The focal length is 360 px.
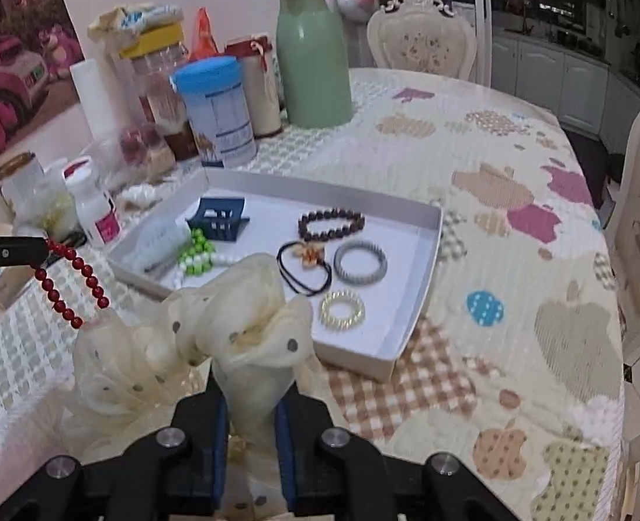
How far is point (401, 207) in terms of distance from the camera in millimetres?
407

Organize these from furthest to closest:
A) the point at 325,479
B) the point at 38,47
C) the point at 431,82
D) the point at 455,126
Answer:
1. the point at 431,82
2. the point at 455,126
3. the point at 38,47
4. the point at 325,479

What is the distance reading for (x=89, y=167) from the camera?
40.3 cm

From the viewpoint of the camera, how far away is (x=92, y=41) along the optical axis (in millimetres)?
480

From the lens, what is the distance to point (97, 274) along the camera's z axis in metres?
0.388

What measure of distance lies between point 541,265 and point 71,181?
57.9 centimetres

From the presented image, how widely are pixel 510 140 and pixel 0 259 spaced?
2.418ft

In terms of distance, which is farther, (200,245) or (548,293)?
(200,245)

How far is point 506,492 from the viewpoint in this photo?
0.643ft

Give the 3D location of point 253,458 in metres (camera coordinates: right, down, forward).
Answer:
(-0.018, 0.063, 0.099)

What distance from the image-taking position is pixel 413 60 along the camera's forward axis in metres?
1.361

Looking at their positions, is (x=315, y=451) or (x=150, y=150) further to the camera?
(x=150, y=150)

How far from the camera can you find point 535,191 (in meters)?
0.461

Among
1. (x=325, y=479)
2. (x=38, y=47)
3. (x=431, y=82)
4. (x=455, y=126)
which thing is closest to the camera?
(x=325, y=479)

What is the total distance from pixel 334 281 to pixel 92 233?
33.0 centimetres

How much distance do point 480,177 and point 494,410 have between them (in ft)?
1.168

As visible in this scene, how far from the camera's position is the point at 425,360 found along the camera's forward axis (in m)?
0.286

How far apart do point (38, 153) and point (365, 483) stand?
677 mm

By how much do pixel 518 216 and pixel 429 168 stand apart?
0.510 feet

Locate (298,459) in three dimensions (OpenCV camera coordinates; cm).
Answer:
(-0.3, 4.6, 7.4)

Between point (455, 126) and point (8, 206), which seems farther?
point (455, 126)

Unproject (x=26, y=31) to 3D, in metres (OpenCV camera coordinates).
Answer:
(-0.457, -0.404, 0.352)

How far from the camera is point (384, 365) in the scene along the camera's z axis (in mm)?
256
